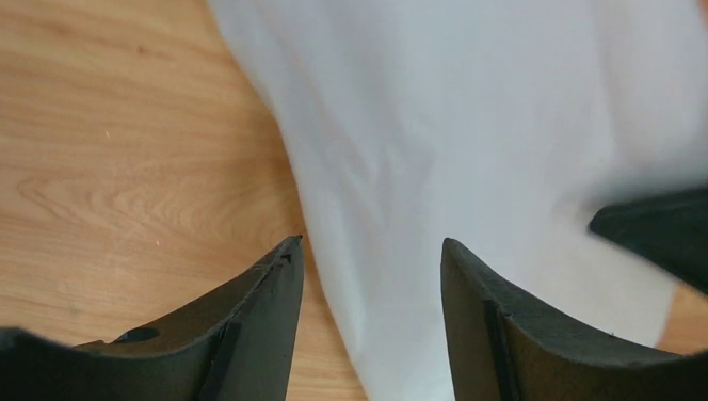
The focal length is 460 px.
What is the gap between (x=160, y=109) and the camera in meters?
0.253

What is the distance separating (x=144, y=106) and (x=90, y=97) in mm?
26

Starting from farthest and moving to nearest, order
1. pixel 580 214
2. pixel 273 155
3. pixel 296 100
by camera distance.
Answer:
pixel 273 155
pixel 296 100
pixel 580 214

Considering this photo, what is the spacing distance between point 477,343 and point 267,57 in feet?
0.654

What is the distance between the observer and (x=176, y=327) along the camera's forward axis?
80 mm

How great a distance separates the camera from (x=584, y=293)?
23.6cm

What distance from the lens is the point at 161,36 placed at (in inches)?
9.86

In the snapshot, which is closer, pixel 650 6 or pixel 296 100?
pixel 650 6

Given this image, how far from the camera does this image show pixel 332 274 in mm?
263

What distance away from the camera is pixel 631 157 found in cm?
20.9

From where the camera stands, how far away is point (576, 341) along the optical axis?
71 millimetres

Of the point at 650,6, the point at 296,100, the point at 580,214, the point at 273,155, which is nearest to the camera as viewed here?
the point at 650,6

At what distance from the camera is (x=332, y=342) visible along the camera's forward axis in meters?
0.290

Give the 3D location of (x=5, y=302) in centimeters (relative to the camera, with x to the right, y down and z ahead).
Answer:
(-17.6, 5.1, 24.0)

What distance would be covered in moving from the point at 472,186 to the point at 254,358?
0.167 meters

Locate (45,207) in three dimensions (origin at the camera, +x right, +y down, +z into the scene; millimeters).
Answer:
(-158, 3, 241)

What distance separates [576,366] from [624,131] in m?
0.193

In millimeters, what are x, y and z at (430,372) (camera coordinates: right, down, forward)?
(43, 95, 255)

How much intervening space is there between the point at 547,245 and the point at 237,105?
186 mm

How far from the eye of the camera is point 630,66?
0.198 meters

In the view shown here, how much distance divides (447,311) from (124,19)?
22.5 centimetres

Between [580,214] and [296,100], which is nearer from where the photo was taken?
[580,214]

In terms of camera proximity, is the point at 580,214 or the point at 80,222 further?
the point at 80,222
